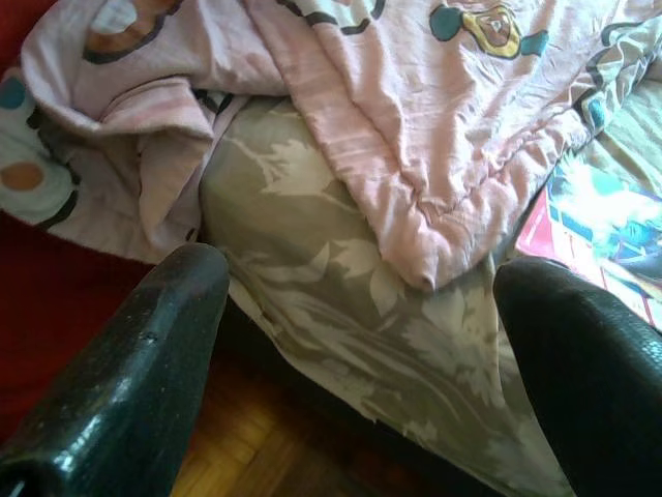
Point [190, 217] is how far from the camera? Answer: 41.4 cm.
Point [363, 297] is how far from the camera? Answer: 36.1 cm.
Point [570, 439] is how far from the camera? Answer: 7.3 cm.
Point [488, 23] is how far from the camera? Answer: 46.4 cm.
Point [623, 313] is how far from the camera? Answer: 6.8 cm.
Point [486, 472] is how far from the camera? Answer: 41.9 cm.
